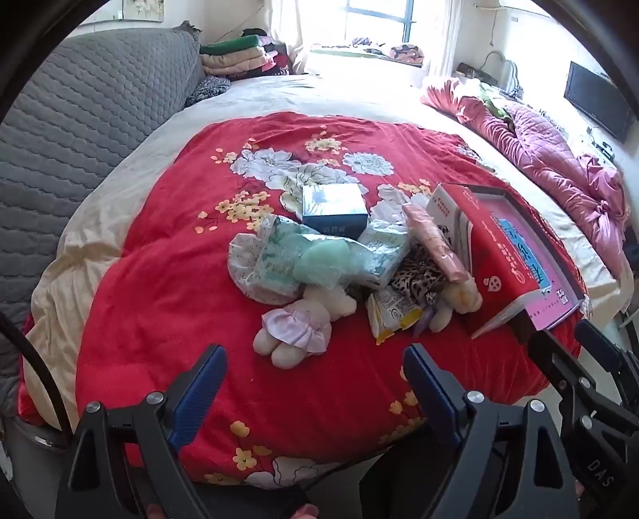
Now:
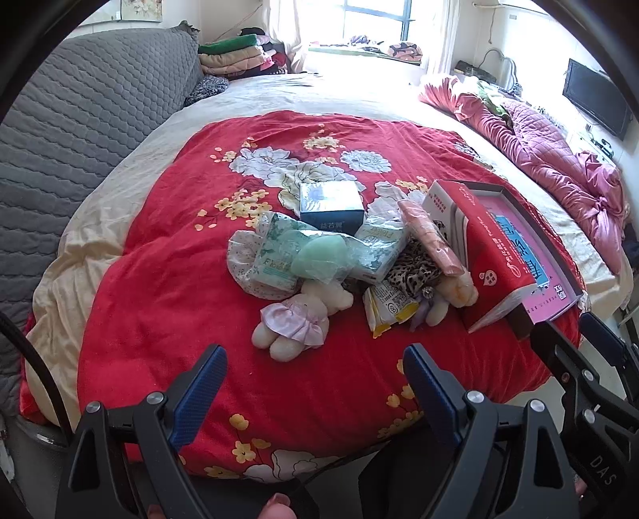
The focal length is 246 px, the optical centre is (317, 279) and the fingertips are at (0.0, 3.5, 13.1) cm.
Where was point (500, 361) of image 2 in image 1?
[503, 366]
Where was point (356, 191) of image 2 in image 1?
[358, 194]
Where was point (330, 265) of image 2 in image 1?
[334, 271]
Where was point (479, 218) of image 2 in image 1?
[483, 223]
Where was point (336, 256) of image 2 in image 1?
[339, 261]
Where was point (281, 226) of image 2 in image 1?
[283, 230]
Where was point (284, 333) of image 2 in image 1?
[286, 340]
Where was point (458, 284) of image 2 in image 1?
[462, 290]
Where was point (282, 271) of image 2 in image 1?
[284, 276]
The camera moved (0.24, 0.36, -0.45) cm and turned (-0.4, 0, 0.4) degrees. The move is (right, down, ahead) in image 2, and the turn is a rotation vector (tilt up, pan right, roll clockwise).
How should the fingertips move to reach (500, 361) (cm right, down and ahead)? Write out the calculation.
Same point in image 1: (503, 366)
Lens distortion: too large to triangulate
Estimated depth ≈ 23.3 cm
Right of the camera ≈ 23.1 cm
Down from the camera ≈ 10.3 cm
Offset = (right, down, depth) - fingertips = (23.1, 10.3, 23.3) - (0.0, 3.5, 13.1) = (23.1, 6.8, 10.2) cm
Between the fingers? no
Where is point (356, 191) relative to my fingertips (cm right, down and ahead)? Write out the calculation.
Same point in image 1: (358, 194)
Lens distortion: small
Without the rotation = (358, 194) rotated by (0.4, 0, -0.4) degrees = (357, 192)
Parallax in x = 357 - 356 = 1 px, too small to triangulate
Estimated depth ≈ 29.4 cm
Right of the camera ≈ 4.9 cm
Down from the camera ≈ -11.1 cm
Offset = (right, down, depth) - fingertips = (4.9, -11.1, 29.4) - (0.0, 3.5, 13.1) = (4.9, -14.6, 16.3) cm
Between the fingers? no
